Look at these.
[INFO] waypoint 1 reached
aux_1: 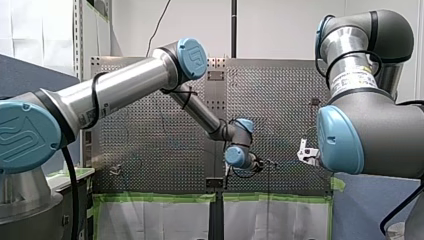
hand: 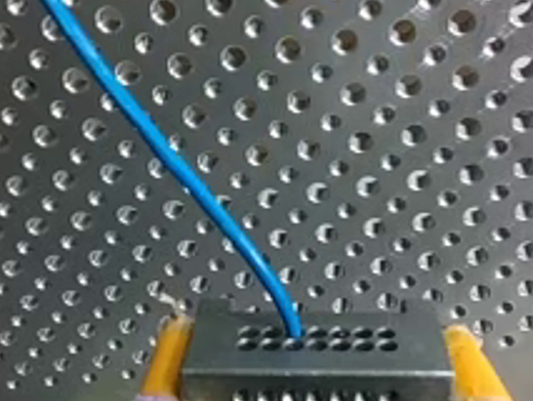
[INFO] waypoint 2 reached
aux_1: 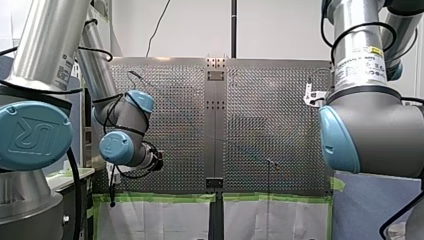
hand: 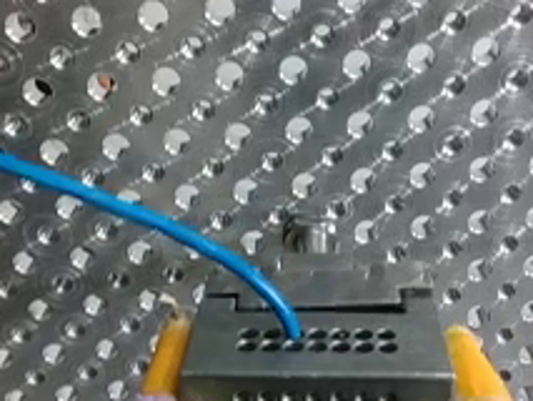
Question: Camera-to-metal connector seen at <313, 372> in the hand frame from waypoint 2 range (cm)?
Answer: 11.8 cm

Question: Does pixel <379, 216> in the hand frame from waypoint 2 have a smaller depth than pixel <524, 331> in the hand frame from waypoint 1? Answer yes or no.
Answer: Yes

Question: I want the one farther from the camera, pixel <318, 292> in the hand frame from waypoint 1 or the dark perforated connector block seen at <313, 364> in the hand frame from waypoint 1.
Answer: Pixel <318, 292> in the hand frame from waypoint 1

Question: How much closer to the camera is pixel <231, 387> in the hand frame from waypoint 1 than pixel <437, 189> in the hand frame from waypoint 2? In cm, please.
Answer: 13.8 cm

